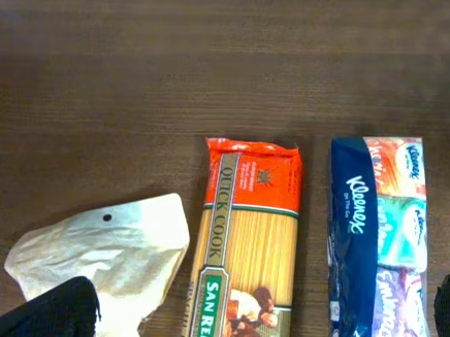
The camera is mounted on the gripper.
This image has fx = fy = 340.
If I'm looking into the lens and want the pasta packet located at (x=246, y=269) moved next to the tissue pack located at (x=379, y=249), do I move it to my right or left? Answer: left
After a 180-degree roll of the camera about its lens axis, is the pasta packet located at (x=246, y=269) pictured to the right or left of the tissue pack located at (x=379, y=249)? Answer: right
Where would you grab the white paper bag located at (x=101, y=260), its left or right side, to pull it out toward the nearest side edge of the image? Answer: left
